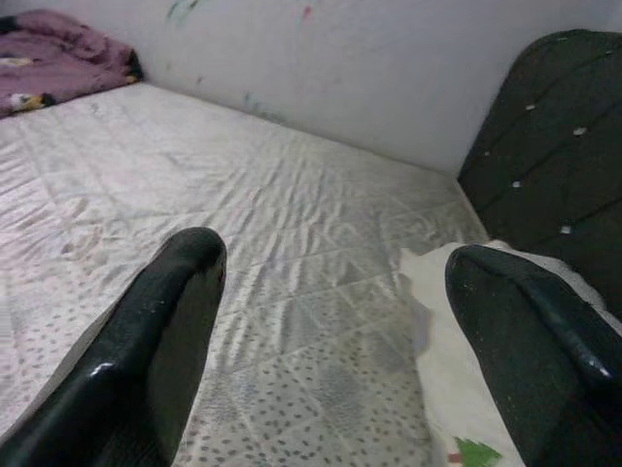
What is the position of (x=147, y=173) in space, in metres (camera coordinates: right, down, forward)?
(-0.378, -0.132, 0.899)

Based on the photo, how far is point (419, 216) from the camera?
1.107 metres

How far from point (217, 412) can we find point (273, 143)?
3.131ft

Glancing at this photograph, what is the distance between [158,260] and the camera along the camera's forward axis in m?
0.082

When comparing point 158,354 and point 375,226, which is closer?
point 158,354

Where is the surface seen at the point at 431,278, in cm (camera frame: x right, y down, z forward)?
(20.8, 8.2, 68.7)

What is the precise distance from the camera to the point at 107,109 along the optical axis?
3.787 feet

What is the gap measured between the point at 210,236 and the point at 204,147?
1.078 meters

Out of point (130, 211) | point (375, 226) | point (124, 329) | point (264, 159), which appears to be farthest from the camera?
point (264, 159)

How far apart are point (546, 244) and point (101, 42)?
58.67 inches

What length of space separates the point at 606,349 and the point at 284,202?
0.908m

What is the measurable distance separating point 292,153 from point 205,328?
3.904ft

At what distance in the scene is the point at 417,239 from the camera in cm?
98.8

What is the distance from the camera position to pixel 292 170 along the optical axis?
1.136 metres

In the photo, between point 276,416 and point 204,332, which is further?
point 276,416

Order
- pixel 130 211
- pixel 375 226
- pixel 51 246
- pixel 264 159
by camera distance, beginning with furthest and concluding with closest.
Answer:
pixel 264 159 > pixel 375 226 > pixel 130 211 > pixel 51 246

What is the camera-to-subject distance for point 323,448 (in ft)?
1.538

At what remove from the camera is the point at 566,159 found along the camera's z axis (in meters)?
0.876

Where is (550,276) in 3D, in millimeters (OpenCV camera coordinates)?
(47, 9, 77)

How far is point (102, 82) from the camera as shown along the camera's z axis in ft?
4.140

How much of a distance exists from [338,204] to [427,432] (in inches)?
23.97

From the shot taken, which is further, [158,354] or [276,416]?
[276,416]

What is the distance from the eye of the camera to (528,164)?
1.017 metres
